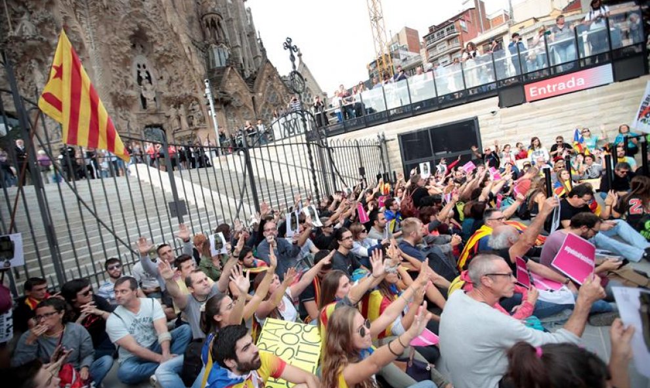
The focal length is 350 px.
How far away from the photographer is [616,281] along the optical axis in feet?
11.2

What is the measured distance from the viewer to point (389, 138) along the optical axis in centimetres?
1549

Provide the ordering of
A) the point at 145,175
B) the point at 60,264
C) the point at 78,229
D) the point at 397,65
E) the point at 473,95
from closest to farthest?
the point at 60,264
the point at 78,229
the point at 145,175
the point at 473,95
the point at 397,65

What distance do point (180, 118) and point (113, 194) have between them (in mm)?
15570

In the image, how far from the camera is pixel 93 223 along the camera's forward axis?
860 cm

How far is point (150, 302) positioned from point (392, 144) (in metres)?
13.4

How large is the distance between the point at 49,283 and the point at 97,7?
20.2 m

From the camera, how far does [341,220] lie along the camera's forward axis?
6801mm

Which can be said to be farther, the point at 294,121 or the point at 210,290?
the point at 294,121

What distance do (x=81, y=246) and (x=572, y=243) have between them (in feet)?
27.3

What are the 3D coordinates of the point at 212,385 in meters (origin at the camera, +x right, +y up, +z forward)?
(-0.73, -1.24, 2.28)

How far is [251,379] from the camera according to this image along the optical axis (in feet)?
7.75

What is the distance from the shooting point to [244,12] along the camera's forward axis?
1704 inches

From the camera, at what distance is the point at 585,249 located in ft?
10.8

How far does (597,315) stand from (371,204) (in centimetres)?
412

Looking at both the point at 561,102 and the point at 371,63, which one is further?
the point at 371,63

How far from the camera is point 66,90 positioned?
4.34 m

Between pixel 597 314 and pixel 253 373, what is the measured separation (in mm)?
3424

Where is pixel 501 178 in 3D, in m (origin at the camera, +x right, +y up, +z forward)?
(3.86, 0.33, 7.66)

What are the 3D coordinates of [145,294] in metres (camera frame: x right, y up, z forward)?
(-2.51, -1.40, 4.90)

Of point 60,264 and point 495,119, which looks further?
point 495,119

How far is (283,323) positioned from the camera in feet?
9.64

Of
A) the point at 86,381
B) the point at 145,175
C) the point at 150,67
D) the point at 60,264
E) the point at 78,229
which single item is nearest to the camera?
the point at 86,381
